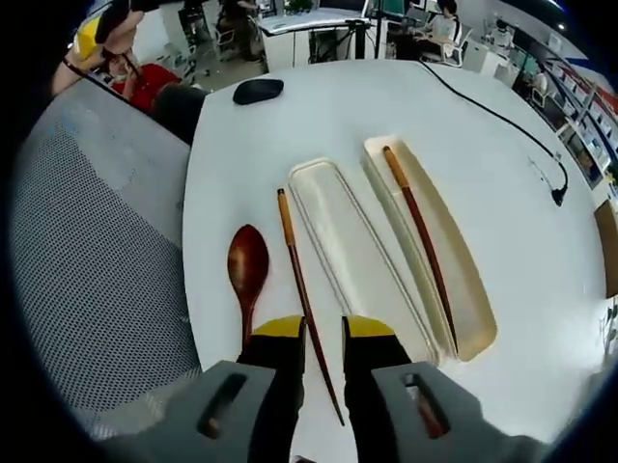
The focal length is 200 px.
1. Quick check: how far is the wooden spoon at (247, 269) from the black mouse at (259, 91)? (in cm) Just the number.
31.6
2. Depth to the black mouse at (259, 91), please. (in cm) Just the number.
30.0
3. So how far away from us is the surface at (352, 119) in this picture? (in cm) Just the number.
26.5
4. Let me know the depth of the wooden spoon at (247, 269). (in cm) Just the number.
16.5
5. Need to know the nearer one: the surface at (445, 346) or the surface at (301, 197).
surface at (445, 346)
